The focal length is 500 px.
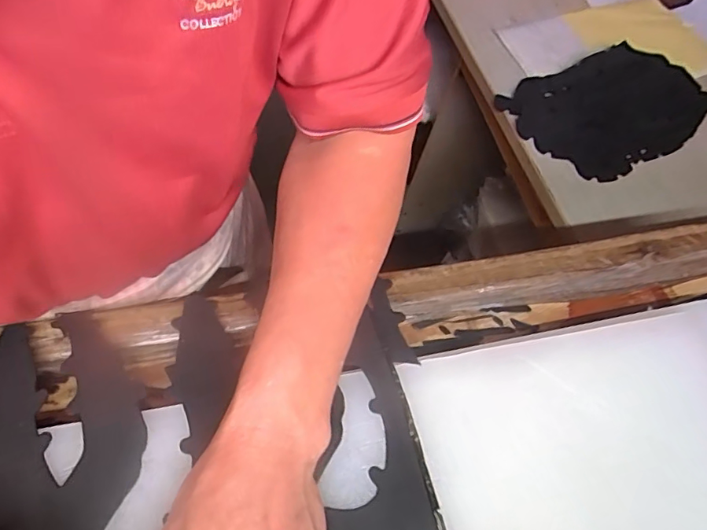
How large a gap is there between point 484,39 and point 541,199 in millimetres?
336

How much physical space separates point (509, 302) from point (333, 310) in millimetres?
187

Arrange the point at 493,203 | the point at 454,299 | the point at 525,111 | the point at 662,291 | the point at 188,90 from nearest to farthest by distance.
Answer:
the point at 188,90 → the point at 454,299 → the point at 662,291 → the point at 525,111 → the point at 493,203

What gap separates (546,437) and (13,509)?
1.066 ft

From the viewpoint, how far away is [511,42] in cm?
90.2

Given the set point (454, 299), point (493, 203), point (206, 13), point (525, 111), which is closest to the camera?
point (206, 13)

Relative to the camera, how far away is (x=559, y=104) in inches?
32.89

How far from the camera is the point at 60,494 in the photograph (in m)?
0.273

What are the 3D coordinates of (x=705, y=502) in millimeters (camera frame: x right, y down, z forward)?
(215, 145, 325)

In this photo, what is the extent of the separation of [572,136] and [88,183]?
753mm

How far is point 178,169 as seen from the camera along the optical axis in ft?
0.898

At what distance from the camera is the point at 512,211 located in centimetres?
124.1

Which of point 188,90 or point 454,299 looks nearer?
point 188,90

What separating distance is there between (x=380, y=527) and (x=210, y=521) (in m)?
0.105

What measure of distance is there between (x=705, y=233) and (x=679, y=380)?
0.149 meters

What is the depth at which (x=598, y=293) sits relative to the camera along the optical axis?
43.8 cm

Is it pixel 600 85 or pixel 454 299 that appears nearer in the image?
pixel 454 299

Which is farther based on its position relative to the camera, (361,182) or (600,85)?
(600,85)

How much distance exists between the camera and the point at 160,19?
0.197 metres

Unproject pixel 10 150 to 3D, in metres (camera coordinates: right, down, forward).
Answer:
(-0.151, -0.050, 0.206)

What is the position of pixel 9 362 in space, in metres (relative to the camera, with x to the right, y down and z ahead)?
(-0.226, 0.064, 0.308)

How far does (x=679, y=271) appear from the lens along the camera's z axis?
0.454 meters

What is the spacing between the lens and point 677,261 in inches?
17.37
